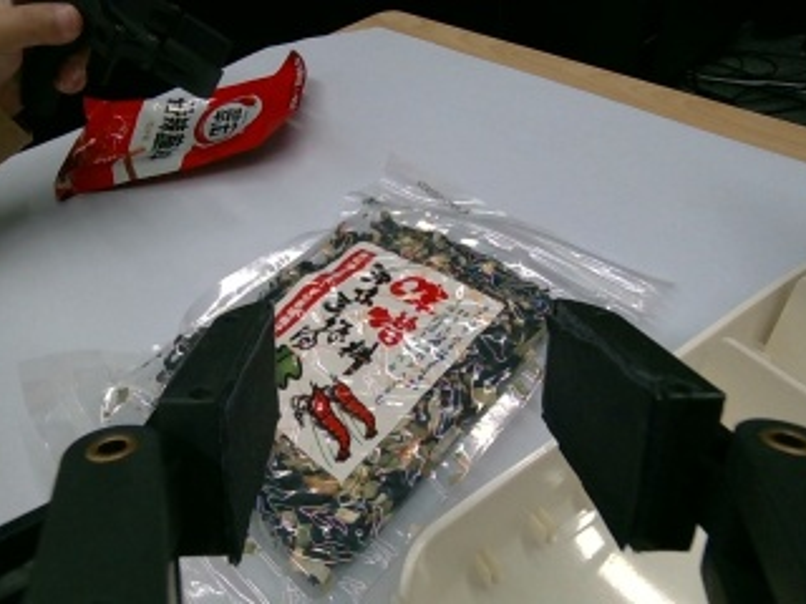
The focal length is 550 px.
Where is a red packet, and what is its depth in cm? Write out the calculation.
Pixel: (152, 137)
Opposite edges: (72, 150), (300, 96)
Apparent size = √((300 - 72)² + (150 - 96)²) = 234 px
Actual size ≈ 20.4 cm
Distance = focal length · actual size / apparent size = 550 · 20.4 / 234 = 47.9 cm
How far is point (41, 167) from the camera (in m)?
0.491
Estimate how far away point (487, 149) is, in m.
0.399
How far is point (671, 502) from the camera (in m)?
0.072
